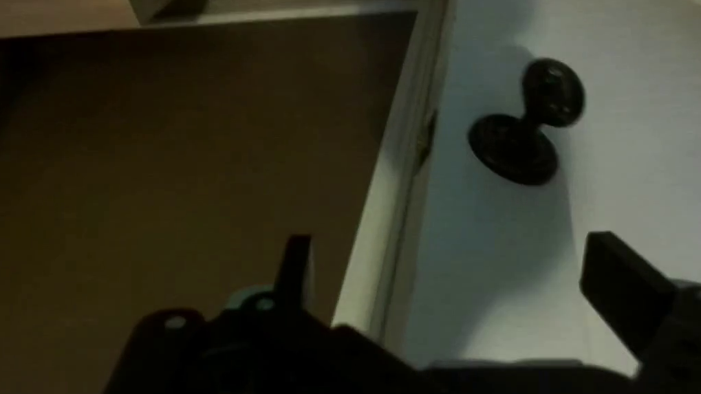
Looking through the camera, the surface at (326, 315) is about 557 mm away.
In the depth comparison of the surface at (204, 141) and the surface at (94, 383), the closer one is the surface at (94, 383).
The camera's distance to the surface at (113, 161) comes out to 817 mm.
